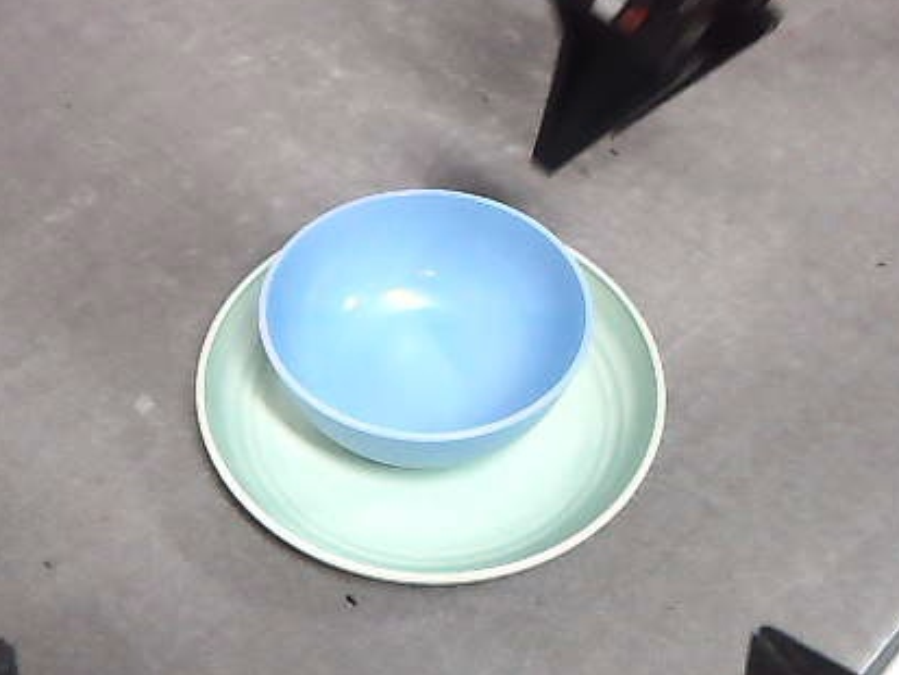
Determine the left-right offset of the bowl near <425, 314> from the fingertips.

Right 1.7 cm

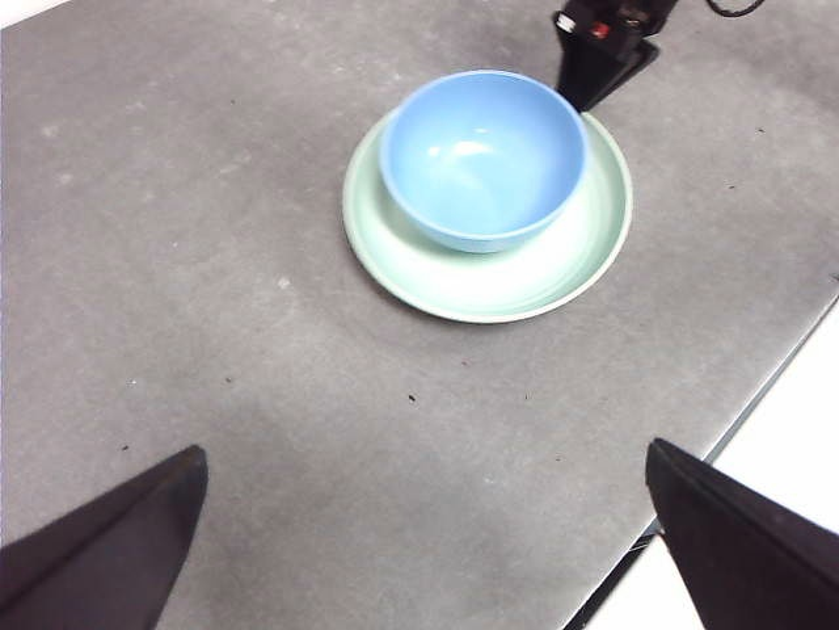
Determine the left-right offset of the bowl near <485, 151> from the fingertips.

Right 4.4 cm

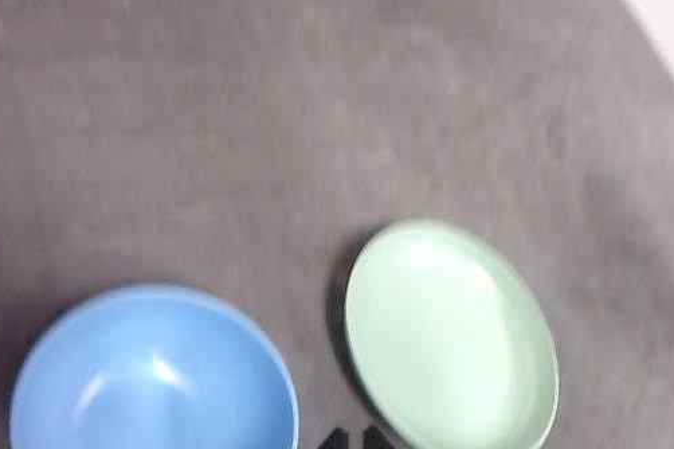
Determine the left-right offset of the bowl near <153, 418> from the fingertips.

Left 11.6 cm

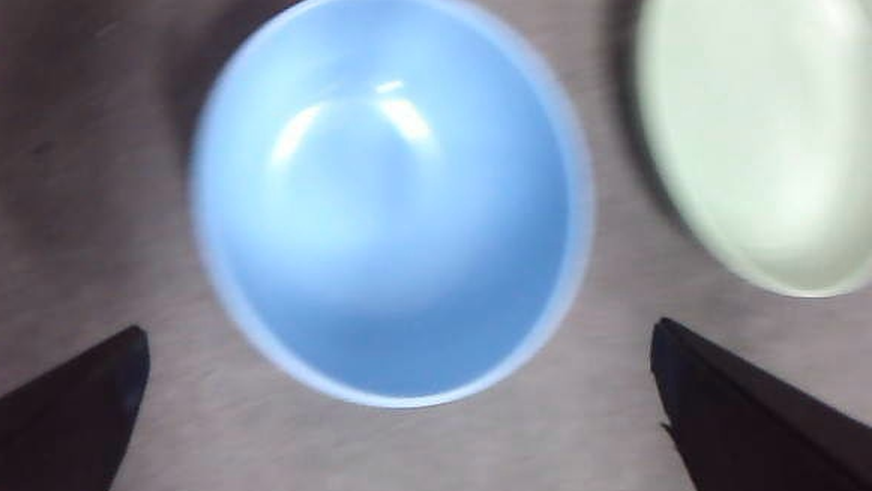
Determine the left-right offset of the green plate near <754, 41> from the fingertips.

Right 18.1 cm

